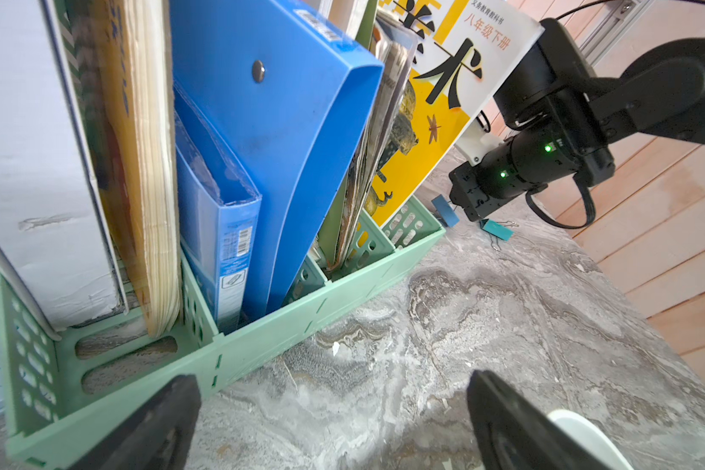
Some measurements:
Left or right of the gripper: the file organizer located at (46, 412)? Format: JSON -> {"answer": "left"}
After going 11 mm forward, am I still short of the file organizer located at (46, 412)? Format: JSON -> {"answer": true}
